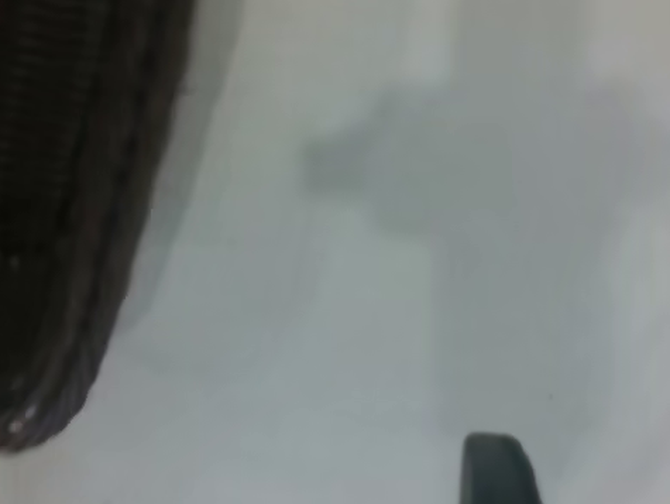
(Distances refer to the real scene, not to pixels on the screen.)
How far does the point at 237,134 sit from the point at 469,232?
0.338 ft

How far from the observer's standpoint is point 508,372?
37.4 centimetres

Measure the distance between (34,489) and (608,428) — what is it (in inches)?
10.21

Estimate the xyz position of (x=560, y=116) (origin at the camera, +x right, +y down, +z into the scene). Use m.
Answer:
(0.089, -0.054, 0.345)

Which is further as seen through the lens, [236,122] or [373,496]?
[373,496]

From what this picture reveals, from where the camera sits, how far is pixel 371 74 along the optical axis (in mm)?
340

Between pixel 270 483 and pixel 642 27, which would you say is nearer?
pixel 642 27

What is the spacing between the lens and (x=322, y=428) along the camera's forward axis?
38.1 cm

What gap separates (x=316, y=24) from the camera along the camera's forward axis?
0.335m

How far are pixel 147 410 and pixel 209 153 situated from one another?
0.118m

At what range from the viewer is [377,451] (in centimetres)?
38.4

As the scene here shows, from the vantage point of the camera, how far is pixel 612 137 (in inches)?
13.69

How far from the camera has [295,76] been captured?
1.116ft

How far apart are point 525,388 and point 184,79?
0.195 m

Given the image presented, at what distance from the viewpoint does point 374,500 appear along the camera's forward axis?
0.390 metres

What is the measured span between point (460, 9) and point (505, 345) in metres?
0.140

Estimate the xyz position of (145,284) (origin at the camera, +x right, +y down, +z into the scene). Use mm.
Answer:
(-80, 14, 363)

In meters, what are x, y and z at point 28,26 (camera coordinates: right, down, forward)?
(-0.113, -0.083, 0.320)

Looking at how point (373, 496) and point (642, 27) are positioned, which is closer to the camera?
point (642, 27)

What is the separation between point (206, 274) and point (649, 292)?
0.187 metres

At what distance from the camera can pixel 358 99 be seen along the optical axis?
343 millimetres
